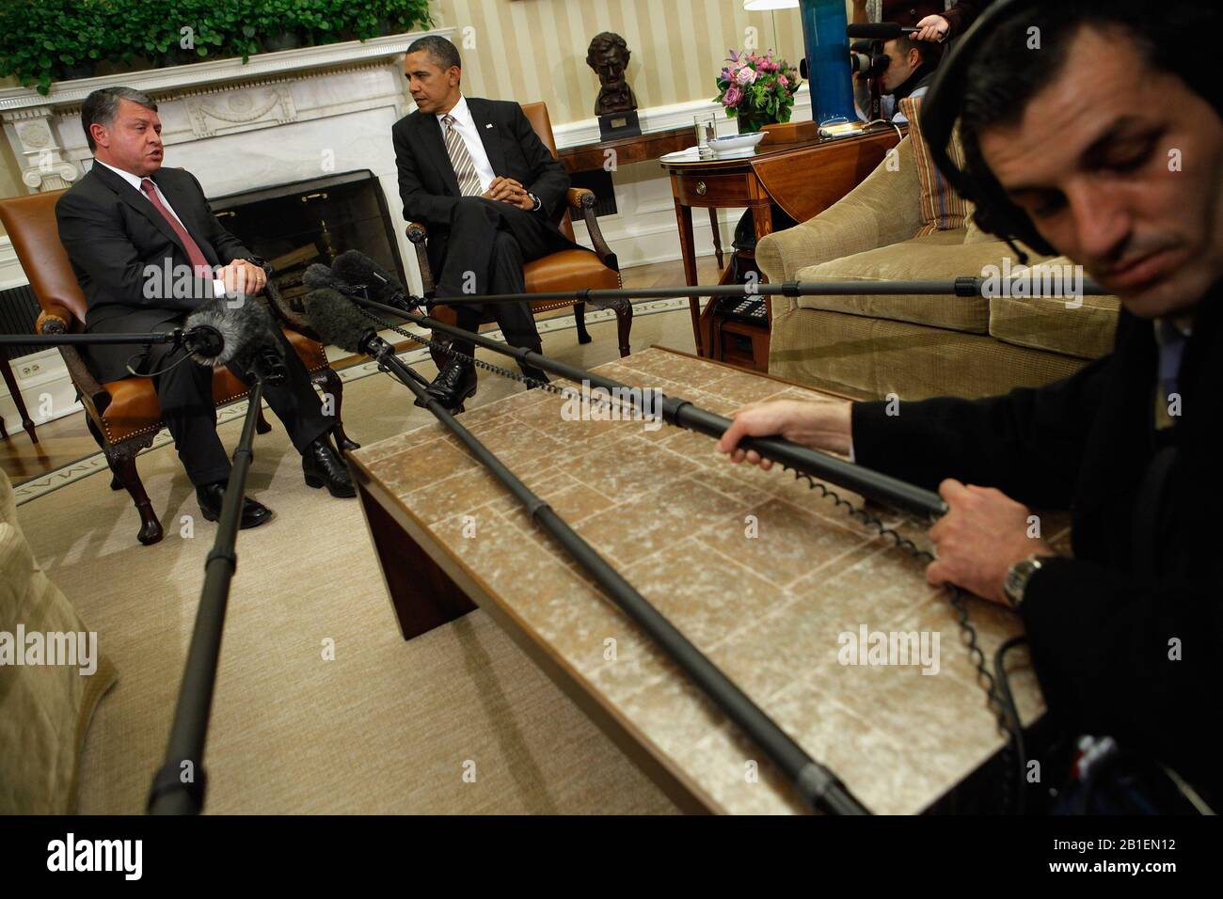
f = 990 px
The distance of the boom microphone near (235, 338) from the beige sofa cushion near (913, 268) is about 140 centimetres.
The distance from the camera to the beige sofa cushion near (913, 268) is 211 centimetres.
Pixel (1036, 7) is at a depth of 90 centimetres.
